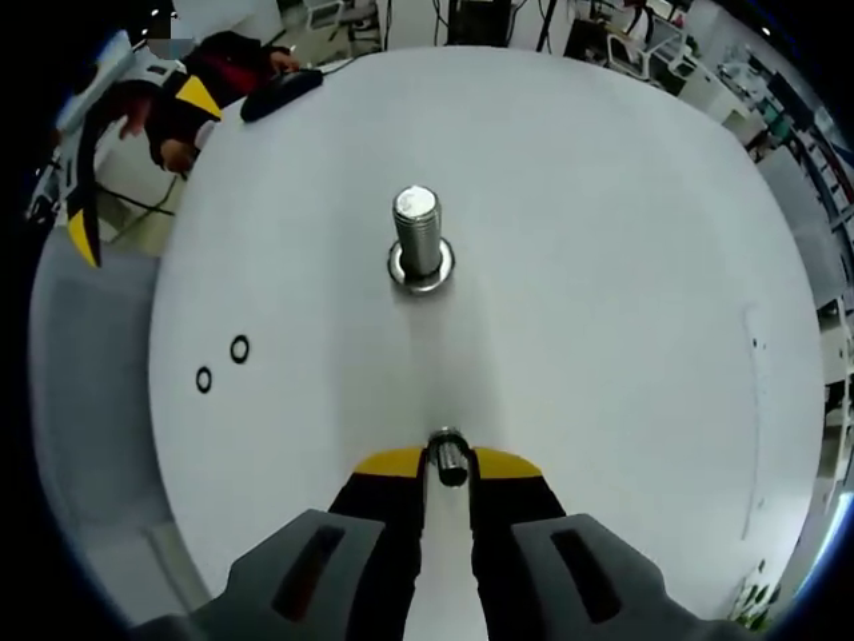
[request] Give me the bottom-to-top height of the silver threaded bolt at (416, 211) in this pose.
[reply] ~6.7 centimetres
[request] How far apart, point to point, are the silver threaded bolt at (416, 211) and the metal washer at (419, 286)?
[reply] ~5.2 centimetres
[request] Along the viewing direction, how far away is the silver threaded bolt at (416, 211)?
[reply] ~9.9 centimetres
